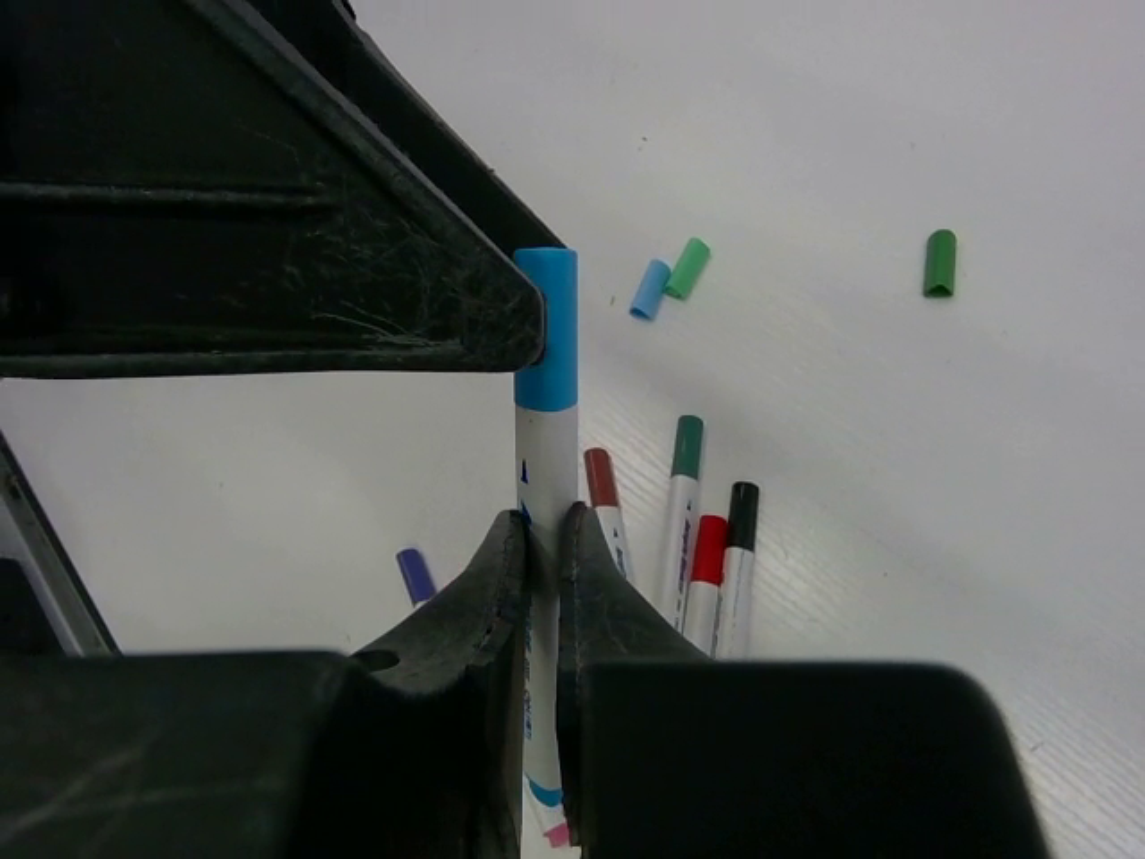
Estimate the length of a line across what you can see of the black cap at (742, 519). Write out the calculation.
Physical size ≈ 3.0 cm
Opposite edges: (740, 549), (745, 481)
Size in pixels = √((745 - 740)² + (549 - 481)²) = 68 px
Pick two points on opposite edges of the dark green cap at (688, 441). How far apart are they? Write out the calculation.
Physical size ≈ 2.9 cm
Opposite edges: (685, 475), (692, 415)
Size in pixels = √((692 - 685)² + (475 - 415)²) = 60 px
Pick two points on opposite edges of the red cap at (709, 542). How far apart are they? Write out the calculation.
Physical size ≈ 2.8 cm
Opposite edges: (706, 579), (713, 515)
Size in pixels = √((713 - 706)² + (579 - 515)²) = 64 px
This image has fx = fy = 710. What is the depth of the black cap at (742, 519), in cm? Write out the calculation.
Distance from the camera = focal length × physical size / size in pixels = 710 × 3.0 / 68 = 31.3 cm
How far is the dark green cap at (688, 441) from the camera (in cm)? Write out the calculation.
Distance from the camera = focal length × physical size / size in pixels = 710 × 2.9 / 60 = 34.3 cm
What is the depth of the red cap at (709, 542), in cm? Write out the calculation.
Distance from the camera = focal length × physical size / size in pixels = 710 × 2.8 / 64 = 31.1 cm
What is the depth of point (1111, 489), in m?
0.270
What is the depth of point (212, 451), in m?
0.440
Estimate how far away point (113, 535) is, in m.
0.444
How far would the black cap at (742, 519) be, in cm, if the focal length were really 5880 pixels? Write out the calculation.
Distance from the camera = focal length × physical size / size in pixels = 5880 × 3.0 / 68 = 259.4 cm
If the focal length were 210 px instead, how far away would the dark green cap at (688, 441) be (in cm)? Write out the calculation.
Distance from the camera = focal length × physical size / size in pixels = 210 × 2.9 / 60 = 10.2 cm
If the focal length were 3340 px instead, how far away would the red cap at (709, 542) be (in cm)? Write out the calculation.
Distance from the camera = focal length × physical size / size in pixels = 3340 × 2.8 / 64 = 146.1 cm
